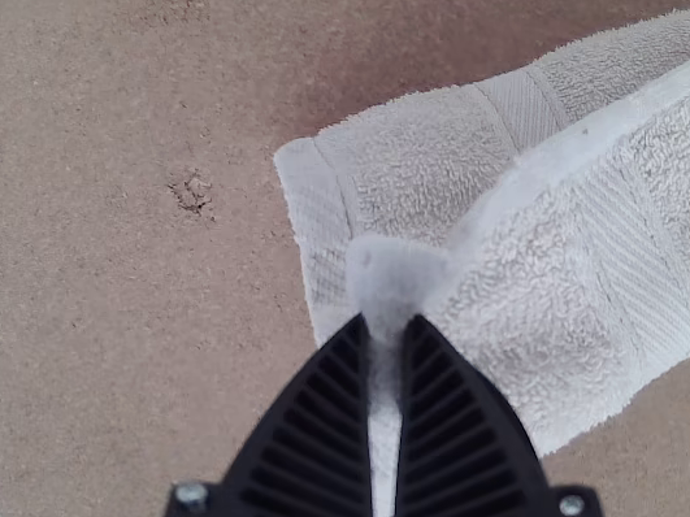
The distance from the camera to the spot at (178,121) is 0.239 m.
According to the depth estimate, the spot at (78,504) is 0.241 m from the camera.
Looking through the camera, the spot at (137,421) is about 0.240 m away.
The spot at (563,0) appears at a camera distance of 0.237 m.
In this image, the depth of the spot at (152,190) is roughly 0.239 m.
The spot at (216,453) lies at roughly 0.240 m from the camera.
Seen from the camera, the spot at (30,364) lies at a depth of 0.241 m.
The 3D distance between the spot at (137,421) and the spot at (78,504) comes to 0.046 m.
